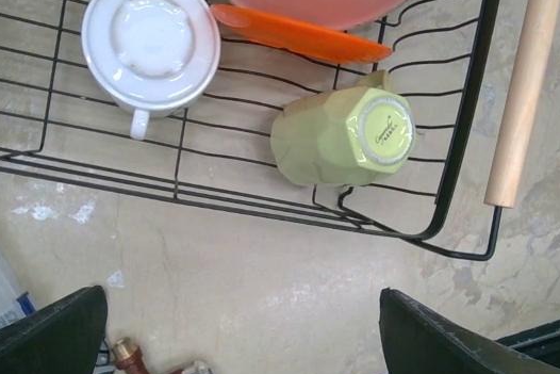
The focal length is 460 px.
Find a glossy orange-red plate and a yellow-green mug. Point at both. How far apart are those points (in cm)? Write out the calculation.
Glossy orange-red plate: pixel (296, 33), depth ≈ 32.3 cm
Yellow-green mug: pixel (338, 132), depth ≈ 32.7 cm
Difference in the image plane ≈ 7.5 cm
Depth difference = 32.7 - 32.3 = 0.4 cm
Straight-line distance = √(difference in the image plane² + depth difference²) = √(7.5² + 0.4²) = 7.5 cm
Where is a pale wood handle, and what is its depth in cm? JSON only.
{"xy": [525, 80], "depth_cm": 28.3}
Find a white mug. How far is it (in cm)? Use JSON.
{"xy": [149, 37], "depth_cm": 34.9}
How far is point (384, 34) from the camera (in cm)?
46.7
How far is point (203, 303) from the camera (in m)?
0.46
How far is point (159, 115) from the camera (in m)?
0.40
